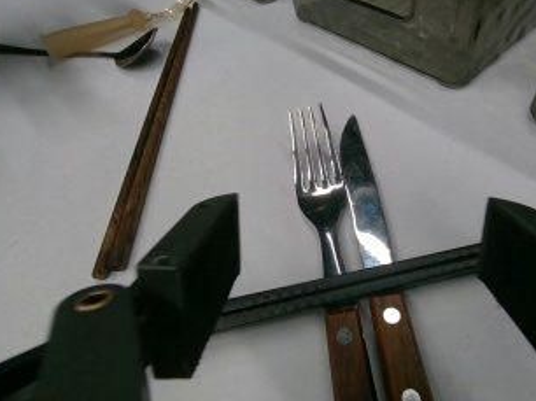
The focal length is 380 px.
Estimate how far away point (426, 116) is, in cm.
20.6
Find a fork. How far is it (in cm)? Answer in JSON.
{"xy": [317, 177], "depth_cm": 19.0}
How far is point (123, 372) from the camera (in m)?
0.049
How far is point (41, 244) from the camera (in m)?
0.196
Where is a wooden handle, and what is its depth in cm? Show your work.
Location: (403, 368)
Edge pixels: (378, 353), (418, 345)
Apparent size = √((418 − 378)² + (353 − 345)²) = 41 px
Physical size ≈ 1.4 cm
Depth = focal length × physical size / apparent size = 380 × 1.4 / 41 = 13.0 cm
